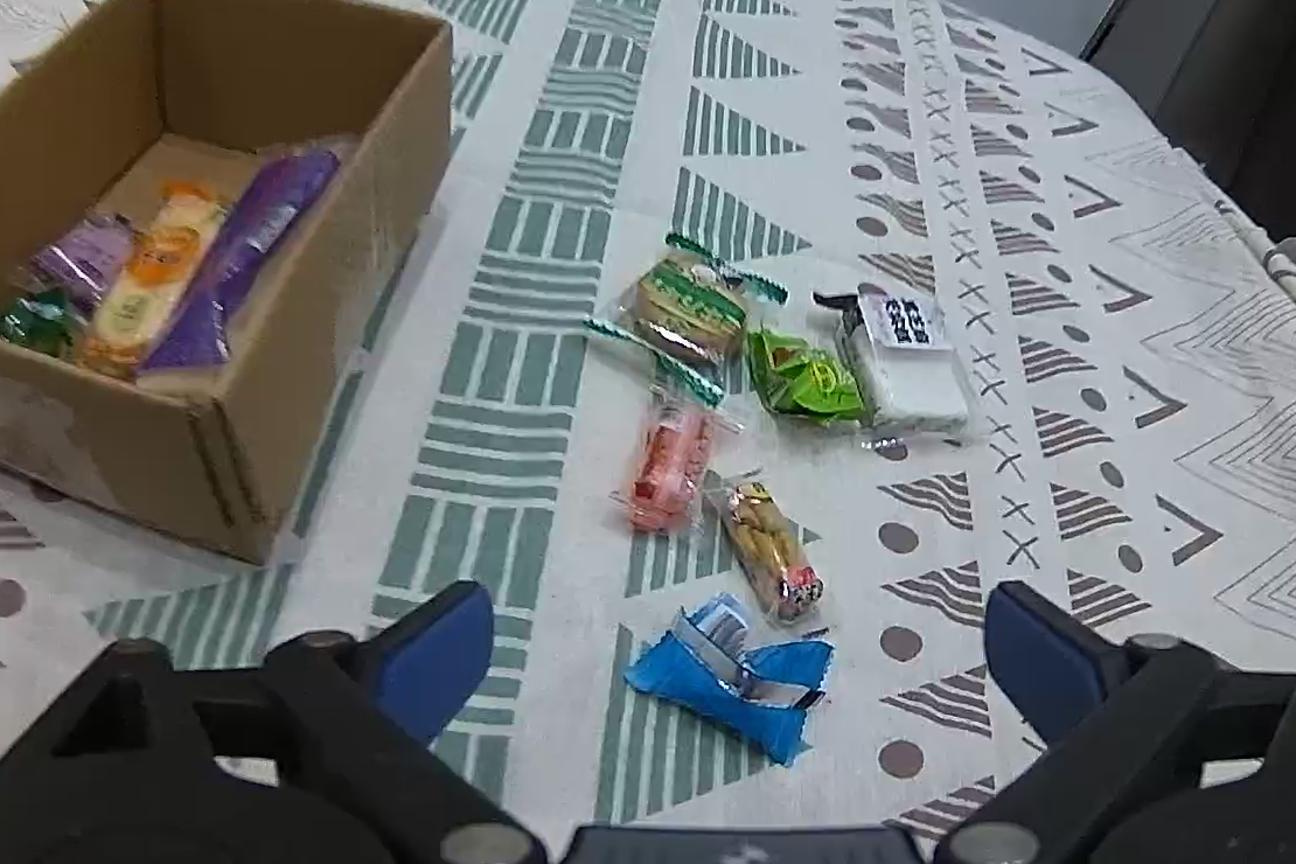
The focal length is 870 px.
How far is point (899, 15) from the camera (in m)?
0.618
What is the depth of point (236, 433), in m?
0.192
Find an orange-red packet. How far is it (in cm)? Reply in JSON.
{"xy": [673, 471], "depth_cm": 30.3}
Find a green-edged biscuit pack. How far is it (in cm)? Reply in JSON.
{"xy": [690, 307], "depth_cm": 35.7}
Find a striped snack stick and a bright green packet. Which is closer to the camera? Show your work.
Striped snack stick: at (770, 547), depth ~ 30.3 cm
Bright green packet: at (805, 377), depth ~ 34.2 cm
Depths: 30.3 < 34.2
Closer to the camera: striped snack stick
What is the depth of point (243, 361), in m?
0.190
